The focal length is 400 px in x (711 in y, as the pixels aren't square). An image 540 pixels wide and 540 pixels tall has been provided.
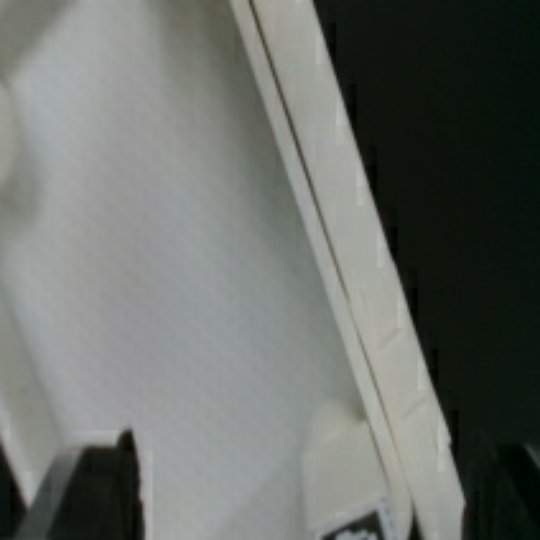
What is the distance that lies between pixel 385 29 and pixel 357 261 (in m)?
0.066

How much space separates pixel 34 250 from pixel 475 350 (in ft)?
0.719

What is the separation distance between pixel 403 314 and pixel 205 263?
0.095m

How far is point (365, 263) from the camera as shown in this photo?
0.174m

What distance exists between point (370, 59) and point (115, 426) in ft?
0.533

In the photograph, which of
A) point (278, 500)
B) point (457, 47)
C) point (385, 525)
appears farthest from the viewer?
point (278, 500)

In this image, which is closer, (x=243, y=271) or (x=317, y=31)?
(x=317, y=31)

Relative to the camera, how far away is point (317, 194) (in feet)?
0.566

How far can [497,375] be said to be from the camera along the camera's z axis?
0.660 feet

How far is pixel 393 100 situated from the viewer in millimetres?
192

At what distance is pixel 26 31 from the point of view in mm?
190

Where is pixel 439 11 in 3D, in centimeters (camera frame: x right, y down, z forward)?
(8.0, -6.9, 18.8)

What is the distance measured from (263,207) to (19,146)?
117 mm

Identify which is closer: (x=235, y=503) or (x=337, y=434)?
(x=337, y=434)

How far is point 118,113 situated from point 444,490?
0.180 metres

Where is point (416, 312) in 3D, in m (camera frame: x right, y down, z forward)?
(0.073, 0.012, 0.199)

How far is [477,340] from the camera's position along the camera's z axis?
20.0 centimetres

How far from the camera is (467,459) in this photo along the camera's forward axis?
205 millimetres

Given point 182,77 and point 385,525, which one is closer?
point 385,525

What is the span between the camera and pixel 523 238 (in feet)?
0.640

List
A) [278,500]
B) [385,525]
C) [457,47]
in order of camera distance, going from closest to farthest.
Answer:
[385,525], [457,47], [278,500]

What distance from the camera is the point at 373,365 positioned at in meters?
0.179

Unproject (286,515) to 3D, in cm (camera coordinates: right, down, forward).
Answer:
(0.9, 7.2, 21.1)
